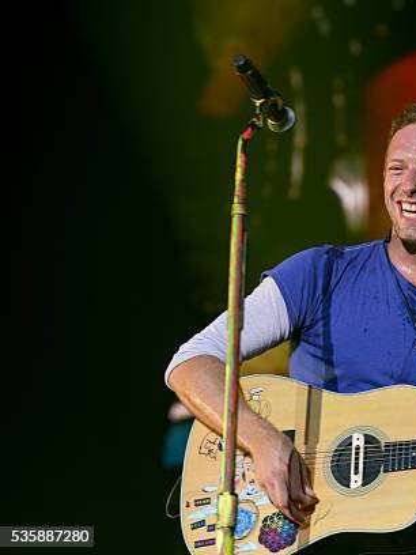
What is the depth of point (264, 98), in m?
5.797
